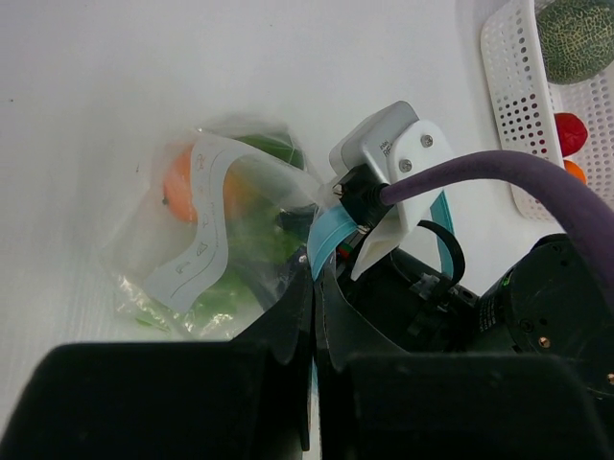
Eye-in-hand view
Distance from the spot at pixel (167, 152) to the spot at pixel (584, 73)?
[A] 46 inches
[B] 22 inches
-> [B]
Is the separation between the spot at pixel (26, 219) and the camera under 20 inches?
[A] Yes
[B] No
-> [A]
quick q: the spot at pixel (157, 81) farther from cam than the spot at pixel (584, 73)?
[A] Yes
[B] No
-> [B]
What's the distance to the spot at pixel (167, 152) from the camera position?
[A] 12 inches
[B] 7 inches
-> [A]
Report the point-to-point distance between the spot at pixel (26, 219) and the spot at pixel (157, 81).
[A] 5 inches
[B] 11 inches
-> [A]
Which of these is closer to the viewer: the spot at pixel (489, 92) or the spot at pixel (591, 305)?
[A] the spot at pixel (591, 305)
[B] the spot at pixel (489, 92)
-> [A]
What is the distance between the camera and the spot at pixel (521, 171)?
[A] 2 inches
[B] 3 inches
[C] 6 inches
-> [B]
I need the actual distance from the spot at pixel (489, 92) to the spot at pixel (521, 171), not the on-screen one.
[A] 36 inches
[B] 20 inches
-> [B]
